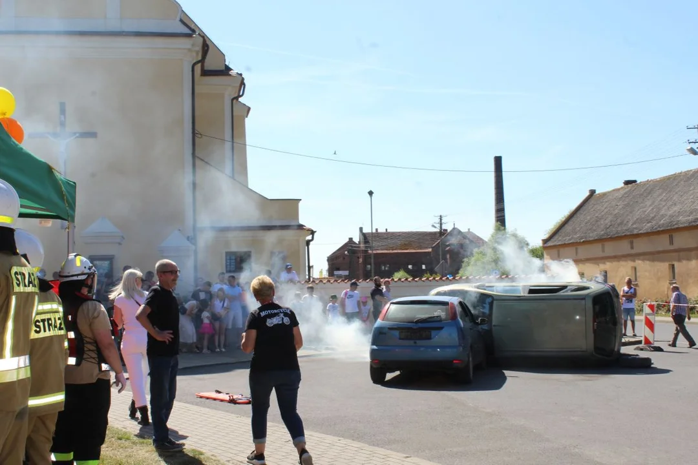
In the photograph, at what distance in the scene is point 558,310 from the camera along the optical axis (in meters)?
13.3

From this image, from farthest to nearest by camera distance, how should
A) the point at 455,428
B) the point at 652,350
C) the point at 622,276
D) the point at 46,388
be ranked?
the point at 622,276 > the point at 652,350 > the point at 455,428 > the point at 46,388

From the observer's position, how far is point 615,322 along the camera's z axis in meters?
13.3

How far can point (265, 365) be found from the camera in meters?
6.32

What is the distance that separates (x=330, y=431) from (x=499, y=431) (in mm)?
1791

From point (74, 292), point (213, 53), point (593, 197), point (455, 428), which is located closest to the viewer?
point (74, 292)

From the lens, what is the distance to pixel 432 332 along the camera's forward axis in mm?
11711

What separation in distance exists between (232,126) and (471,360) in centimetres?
2166

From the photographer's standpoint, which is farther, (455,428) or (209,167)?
(209,167)

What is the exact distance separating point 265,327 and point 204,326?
1101cm

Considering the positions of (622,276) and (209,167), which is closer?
(209,167)

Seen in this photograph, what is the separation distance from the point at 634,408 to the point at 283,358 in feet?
16.9

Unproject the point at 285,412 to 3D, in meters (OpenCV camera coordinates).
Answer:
(-0.54, 1.52, 6.39)

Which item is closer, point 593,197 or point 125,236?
point 125,236

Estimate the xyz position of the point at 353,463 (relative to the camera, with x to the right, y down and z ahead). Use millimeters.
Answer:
(42, 1995, 6516)

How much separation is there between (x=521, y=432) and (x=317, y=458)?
7.99 ft

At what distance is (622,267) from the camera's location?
169 ft

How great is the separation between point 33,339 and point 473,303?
1118 cm

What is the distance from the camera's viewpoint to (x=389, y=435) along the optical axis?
7840mm

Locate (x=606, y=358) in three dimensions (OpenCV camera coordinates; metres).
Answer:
(4.57, 2.24, 13.40)

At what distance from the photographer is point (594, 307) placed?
13125mm

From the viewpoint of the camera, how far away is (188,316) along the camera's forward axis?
16.7m

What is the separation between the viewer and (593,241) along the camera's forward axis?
55000 mm
